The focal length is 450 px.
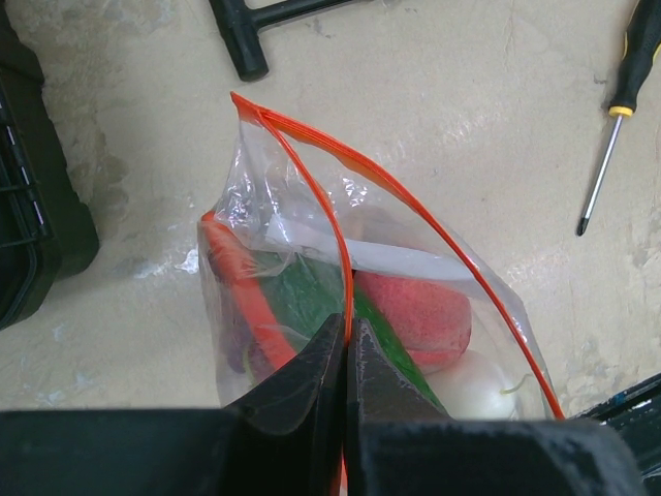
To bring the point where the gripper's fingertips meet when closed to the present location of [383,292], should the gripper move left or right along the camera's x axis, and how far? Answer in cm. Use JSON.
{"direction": "right", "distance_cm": 2.0}

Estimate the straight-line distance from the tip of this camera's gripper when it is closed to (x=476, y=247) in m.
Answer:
0.228

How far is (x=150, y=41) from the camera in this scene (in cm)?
32.3

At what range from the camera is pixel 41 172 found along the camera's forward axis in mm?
268

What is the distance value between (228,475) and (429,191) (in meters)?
0.324

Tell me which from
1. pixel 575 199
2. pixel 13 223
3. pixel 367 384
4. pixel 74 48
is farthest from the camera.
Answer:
pixel 575 199

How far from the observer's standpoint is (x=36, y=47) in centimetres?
32.1

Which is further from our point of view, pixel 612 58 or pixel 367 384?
pixel 612 58

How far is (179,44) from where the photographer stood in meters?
0.324

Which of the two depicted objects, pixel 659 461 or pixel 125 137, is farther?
pixel 659 461

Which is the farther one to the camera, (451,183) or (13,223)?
(451,183)

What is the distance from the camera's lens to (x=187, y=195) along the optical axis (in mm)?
333

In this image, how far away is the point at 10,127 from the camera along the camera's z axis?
0.222 metres

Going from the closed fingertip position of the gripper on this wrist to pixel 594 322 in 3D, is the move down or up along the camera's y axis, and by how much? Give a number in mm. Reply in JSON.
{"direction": "down", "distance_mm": 39}

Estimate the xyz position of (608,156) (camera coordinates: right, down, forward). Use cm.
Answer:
(22.6, -7.4, 34.0)

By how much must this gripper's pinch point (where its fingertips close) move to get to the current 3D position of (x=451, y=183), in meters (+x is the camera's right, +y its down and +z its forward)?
(0.088, -0.075, 0.193)

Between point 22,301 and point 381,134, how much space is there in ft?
0.797

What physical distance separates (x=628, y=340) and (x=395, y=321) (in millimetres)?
267

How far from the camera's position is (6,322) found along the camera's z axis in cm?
23.0

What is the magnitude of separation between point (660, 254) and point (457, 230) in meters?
0.184

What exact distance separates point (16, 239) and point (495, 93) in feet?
1.048

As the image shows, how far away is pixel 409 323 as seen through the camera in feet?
0.734

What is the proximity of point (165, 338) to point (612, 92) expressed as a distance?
400 mm

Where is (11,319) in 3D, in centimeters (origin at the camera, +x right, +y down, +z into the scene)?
(-15.5, 3.5, 23.1)

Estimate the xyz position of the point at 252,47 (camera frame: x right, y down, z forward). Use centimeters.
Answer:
(-5.2, -13.5, 30.6)

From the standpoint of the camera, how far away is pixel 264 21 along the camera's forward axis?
0.312m

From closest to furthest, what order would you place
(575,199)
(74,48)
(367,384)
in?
1. (367,384)
2. (74,48)
3. (575,199)
